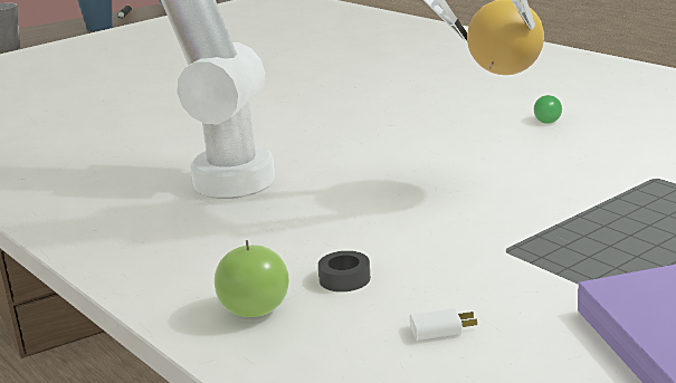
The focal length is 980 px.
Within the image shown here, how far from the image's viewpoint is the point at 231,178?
3.914 ft

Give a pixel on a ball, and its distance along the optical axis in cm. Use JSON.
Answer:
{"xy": [548, 108], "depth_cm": 134.3}

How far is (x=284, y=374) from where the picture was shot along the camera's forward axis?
33.53 inches

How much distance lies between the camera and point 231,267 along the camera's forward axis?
91.5cm

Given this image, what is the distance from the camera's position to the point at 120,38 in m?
1.99

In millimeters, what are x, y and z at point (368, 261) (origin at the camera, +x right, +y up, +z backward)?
(30, -71, -989)

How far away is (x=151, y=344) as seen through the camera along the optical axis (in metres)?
0.91

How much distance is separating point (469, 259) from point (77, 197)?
522mm

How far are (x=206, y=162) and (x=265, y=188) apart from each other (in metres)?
0.08

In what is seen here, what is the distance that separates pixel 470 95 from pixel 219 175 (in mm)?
483

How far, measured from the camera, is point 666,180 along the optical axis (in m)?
1.16

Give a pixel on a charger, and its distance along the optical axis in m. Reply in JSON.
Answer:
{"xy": [439, 323], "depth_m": 0.880}

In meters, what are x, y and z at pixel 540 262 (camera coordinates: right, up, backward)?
(0.206, -0.073, -0.999)

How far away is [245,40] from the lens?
1905 mm

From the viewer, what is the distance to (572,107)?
142.0 cm
